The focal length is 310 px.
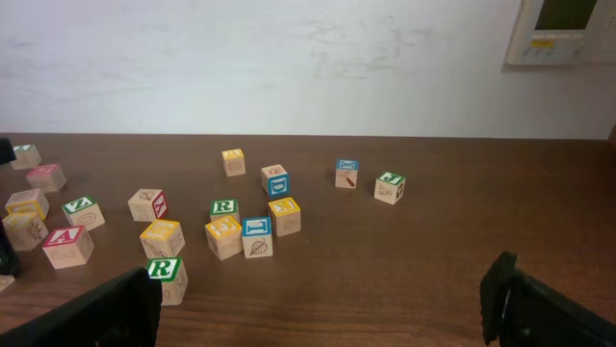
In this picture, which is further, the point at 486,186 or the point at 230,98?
the point at 230,98

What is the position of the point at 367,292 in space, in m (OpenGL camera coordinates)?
(0.059, -0.115, -0.298)

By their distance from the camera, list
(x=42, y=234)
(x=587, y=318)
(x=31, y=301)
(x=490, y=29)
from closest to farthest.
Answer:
(x=587, y=318), (x=31, y=301), (x=42, y=234), (x=490, y=29)

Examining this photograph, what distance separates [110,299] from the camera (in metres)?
0.07

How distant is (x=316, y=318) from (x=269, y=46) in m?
0.45

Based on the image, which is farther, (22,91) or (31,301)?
(22,91)

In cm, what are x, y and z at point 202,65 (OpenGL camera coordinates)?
(-18.6, 19.5, -56.5)

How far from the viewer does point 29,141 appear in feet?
2.00

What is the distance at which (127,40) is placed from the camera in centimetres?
54.8

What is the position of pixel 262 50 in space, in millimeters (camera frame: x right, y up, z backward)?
(-76, 214, -549)

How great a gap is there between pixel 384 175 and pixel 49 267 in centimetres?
40.2

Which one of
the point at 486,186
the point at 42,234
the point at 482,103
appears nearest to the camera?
the point at 42,234

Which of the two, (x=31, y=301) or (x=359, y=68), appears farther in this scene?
(x=359, y=68)

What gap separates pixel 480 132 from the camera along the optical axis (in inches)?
24.15

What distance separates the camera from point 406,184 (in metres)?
0.47

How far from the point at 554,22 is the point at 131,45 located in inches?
28.25

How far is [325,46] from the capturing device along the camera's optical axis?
21.35 inches

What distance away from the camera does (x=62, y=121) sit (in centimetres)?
63.1

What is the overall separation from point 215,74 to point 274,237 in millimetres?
354

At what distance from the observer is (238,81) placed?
1.896 ft

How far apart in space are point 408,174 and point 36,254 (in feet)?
1.61

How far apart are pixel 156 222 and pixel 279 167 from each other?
0.18 metres

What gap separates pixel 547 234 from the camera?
1.207ft
